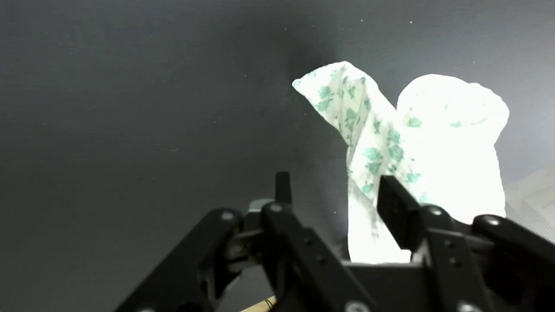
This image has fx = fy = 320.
depth of the surface at <65, 200>
Use metres.
=> Around 0.416 m.
At what distance from the camera does the surface at <99, 131> appear, in metres?
=> Approximately 0.369 m.
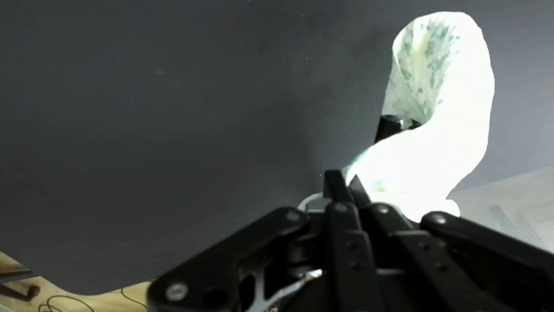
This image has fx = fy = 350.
depth of the surface at <225, 275>
Use metres.
=> Around 0.091 m.
At what distance from the camera does the surface at <491, 3> appear, in metres?
=> Approximately 0.364 m.
